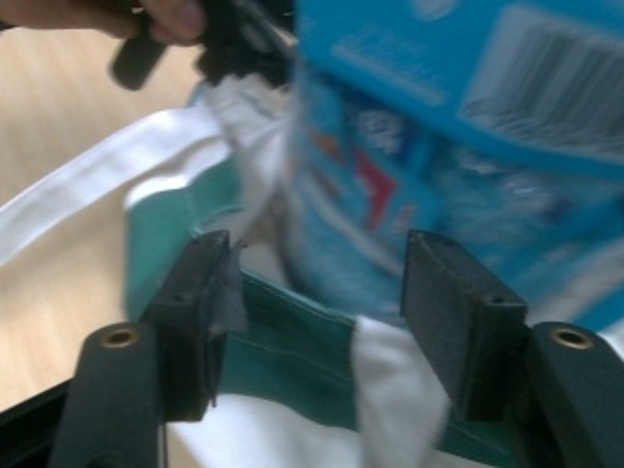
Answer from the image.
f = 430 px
Camera-to-point at (258, 418) range? Reply in plain English.
The image puts the point at (258, 418) at a depth of 0.197 m.

From the camera's point of view, is the point at (589, 365) or the point at (36, 283) farther away? Reply in plain English.
Between the point at (36, 283) and the point at (589, 365), the greater distance from the camera belongs to the point at (36, 283).

Which is farther from the spot the photo was taken from, the point at (139, 160) or the point at (180, 348)? Reply in plain English.
In this photo, of the point at (139, 160) and the point at (180, 348), the more distant one is the point at (139, 160).

Quick one: depth of the point at (170, 149)? Reply in plain English.
The distance between the lens and the point at (170, 149) is 0.269 m.

Has the point at (78, 338) got more than 0.1 m of space between it and the camera? (yes/no)
Yes.

Straight-line distance, the point at (180, 348) to the point at (170, 149)? Reply in plain English.
From the point at (180, 348) to the point at (170, 149) it is 0.223 m.

